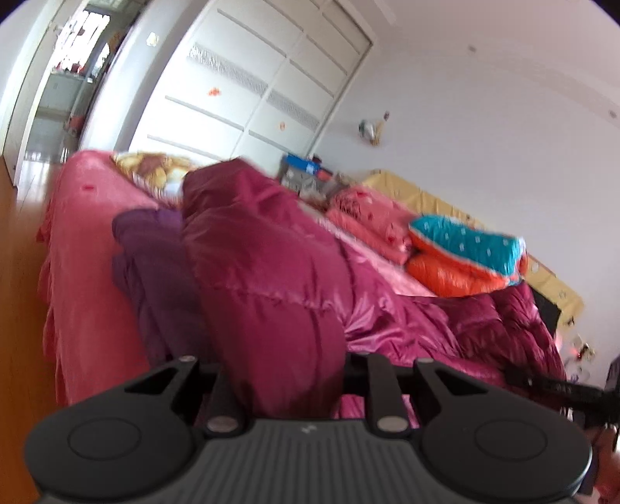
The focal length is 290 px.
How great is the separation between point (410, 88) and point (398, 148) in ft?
2.00

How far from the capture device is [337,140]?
2.57m

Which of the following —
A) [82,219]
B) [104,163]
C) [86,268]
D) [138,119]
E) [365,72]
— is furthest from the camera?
[365,72]

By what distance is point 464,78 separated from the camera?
173.5cm

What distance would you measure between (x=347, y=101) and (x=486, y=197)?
1.64 meters

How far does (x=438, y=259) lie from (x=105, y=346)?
4.763 ft

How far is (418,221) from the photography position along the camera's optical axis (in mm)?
1498

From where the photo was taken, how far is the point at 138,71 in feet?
5.12

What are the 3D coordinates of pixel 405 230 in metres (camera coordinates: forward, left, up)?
(1.553, -0.552, 0.221)

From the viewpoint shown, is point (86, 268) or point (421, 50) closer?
point (86, 268)

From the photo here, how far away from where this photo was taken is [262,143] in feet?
8.05

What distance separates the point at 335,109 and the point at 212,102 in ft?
4.10

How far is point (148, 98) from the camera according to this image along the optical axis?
1678mm

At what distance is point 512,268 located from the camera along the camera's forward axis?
1.07 metres

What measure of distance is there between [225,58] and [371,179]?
1.55 meters

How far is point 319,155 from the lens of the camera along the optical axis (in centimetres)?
269.6

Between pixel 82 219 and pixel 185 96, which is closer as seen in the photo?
pixel 82 219

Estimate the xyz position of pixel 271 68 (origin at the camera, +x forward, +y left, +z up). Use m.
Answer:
(2.013, 0.301, 1.714)

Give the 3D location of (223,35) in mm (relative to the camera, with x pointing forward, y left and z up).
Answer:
(1616, 637, 1806)

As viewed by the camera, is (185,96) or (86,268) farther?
(185,96)

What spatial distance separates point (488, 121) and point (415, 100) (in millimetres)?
672

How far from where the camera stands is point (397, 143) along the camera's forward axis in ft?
7.08

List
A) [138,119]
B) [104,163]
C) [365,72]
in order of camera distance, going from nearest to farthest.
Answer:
[104,163], [138,119], [365,72]
